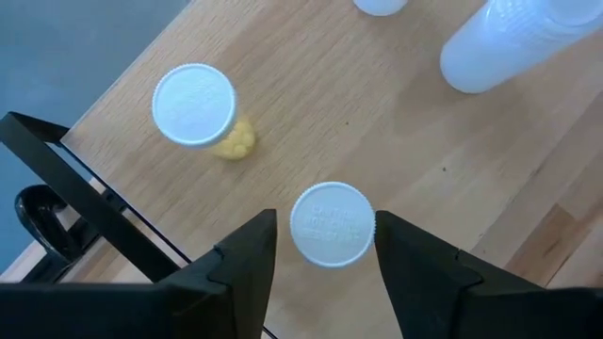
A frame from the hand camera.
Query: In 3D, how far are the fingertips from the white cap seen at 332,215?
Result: 17 mm
